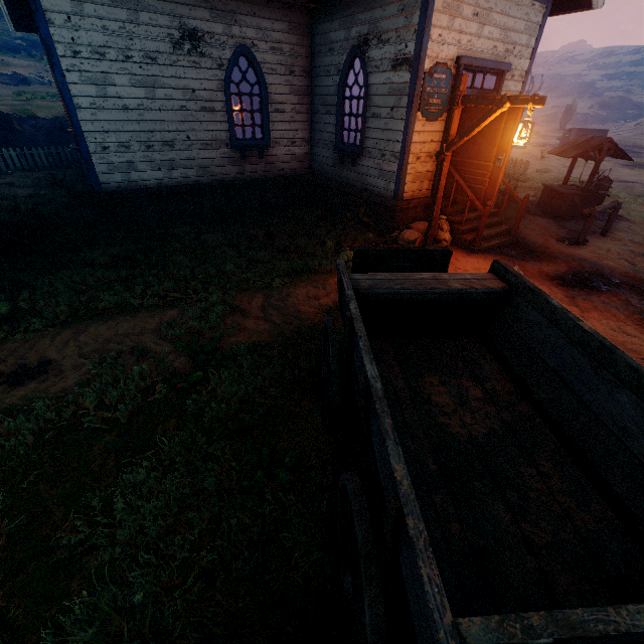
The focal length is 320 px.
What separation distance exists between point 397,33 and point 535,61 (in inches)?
4135

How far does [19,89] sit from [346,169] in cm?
2717

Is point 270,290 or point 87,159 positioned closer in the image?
point 270,290

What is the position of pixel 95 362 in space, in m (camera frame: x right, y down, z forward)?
(-2.95, 0.53, 4.19)

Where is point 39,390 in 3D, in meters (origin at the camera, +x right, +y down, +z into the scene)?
(-3.29, 0.80, 3.75)

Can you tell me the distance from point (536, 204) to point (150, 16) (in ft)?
42.0

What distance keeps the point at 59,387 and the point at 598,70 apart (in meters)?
97.3

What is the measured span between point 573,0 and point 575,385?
10372 millimetres

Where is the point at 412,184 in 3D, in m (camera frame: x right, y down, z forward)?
(2.19, -3.33, 7.82)

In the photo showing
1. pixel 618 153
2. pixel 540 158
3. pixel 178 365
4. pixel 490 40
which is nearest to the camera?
pixel 178 365

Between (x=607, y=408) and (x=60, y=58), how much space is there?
32.9 ft

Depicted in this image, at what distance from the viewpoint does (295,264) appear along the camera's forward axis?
659 centimetres

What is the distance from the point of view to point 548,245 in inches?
331

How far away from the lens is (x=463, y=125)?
23.8ft

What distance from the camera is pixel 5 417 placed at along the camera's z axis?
333 centimetres

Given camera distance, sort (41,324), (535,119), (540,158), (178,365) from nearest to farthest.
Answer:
(178,365) < (41,324) < (540,158) < (535,119)

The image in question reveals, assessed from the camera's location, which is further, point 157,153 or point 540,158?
point 540,158

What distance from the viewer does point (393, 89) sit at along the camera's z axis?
22.9 feet

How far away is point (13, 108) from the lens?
16.7 metres

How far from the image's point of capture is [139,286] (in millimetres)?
5895

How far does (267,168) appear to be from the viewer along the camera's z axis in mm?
9664

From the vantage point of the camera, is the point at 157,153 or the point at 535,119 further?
the point at 535,119

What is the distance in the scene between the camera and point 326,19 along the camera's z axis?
7996 millimetres
